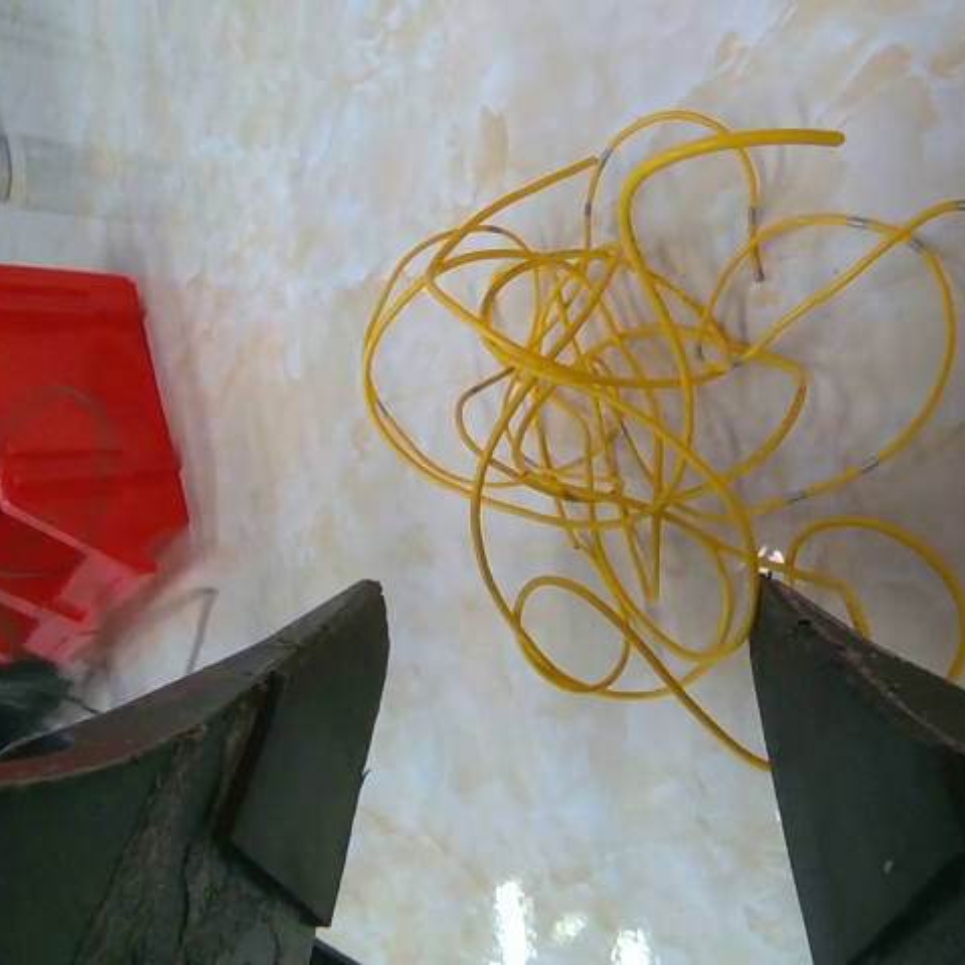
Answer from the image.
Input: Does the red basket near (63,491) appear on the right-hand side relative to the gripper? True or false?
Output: False
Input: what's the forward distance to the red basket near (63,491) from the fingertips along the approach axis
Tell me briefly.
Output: Approximately 5.6 in.
